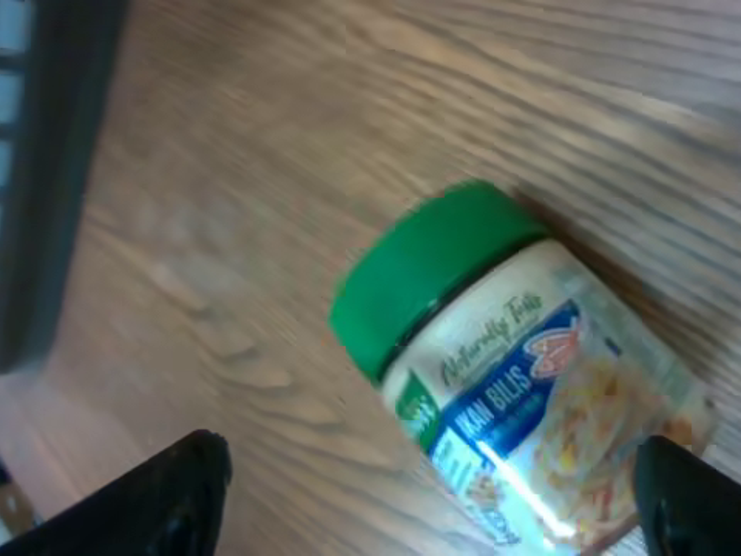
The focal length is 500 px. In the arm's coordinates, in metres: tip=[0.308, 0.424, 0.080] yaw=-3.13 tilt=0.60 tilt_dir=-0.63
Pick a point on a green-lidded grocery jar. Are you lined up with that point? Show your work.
Green-lidded grocery jar: at (522, 385)
Where the gripper would land, going straight down: (483, 425)
Offset right in the picture ≈ 0.007 m
Offset up in the picture ≈ 0.008 m
Picture right, in the arm's axes = (cos(yaw), sin(yaw)) = (cos(-3.13), sin(-3.13)) = (-1.000, -0.012)
Picture up, in the arm's axes = (-sin(yaw), cos(yaw)) = (0.012, -1.000)
Move = offset right × picture right + offset up × picture up = 0.007 × (-1.000, -0.012) + 0.008 × (0.012, -1.000) = (-0.007, -0.008) m
Goal = tip + move = (0.308, 0.424) + (-0.007, -0.008) = (0.301, 0.416) m
Distance to move = √((-0.007)² + (-0.008)²) = 0.011 m
Lined up (within 0.02 m)? 0.011 < 0.02, so yes
